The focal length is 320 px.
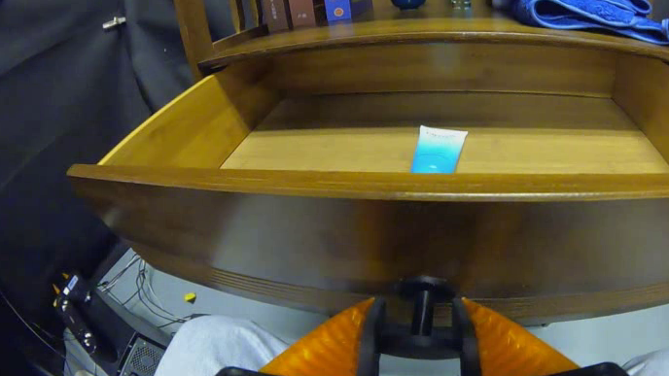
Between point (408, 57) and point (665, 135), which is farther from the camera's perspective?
point (408, 57)

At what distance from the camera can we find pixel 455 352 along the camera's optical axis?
9.9 centimetres

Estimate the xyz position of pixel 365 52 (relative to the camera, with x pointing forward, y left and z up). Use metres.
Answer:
(0.376, -0.031, 0.198)

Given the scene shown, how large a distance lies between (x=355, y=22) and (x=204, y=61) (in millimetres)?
185

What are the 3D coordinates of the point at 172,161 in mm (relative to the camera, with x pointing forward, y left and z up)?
(281, 160, 26)

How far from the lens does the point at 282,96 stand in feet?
1.50

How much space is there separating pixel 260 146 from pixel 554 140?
12.55 inches

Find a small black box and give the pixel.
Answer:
(136, 358)

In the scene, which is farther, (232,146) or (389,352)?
(232,146)

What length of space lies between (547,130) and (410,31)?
181 millimetres

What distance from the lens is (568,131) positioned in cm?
25.7

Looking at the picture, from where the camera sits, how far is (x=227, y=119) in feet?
1.16

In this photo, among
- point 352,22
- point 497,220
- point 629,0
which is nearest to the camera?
point 497,220

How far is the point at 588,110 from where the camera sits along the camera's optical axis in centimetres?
27.6

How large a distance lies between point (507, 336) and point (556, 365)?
26mm

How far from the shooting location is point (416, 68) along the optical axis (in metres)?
0.37

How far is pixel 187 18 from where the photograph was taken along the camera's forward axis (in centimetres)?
28.1

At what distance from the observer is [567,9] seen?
7.57 inches
